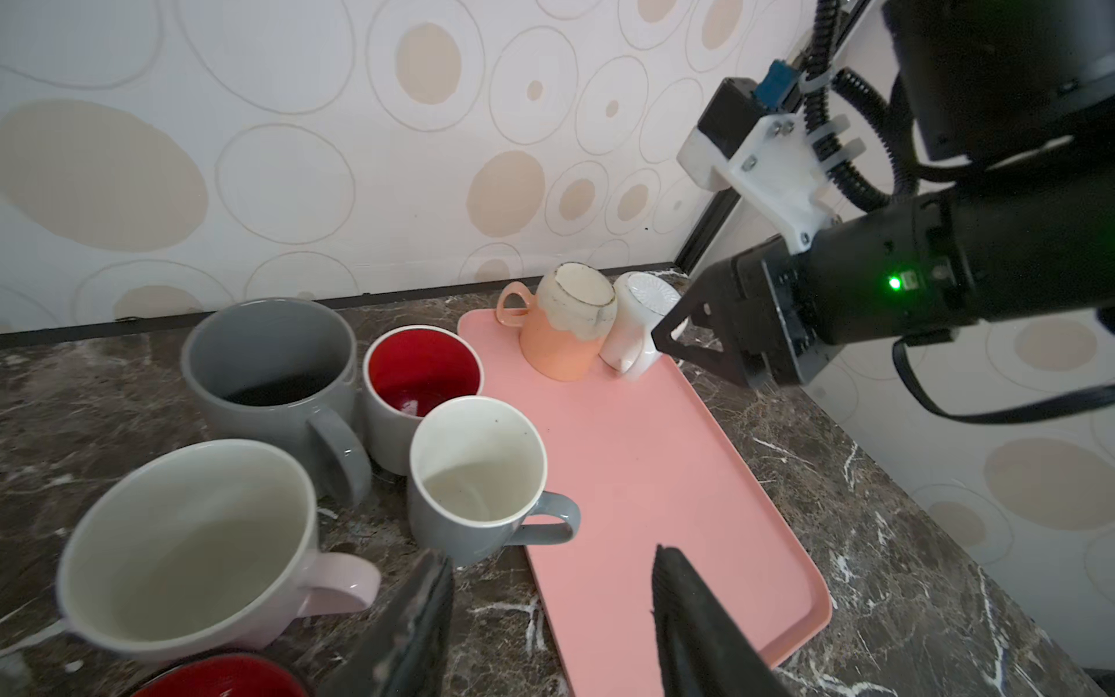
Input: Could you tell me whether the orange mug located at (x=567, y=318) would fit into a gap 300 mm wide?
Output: Yes
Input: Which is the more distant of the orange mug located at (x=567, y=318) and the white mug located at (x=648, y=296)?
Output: white mug
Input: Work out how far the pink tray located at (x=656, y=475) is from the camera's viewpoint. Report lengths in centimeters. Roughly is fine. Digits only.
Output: 39
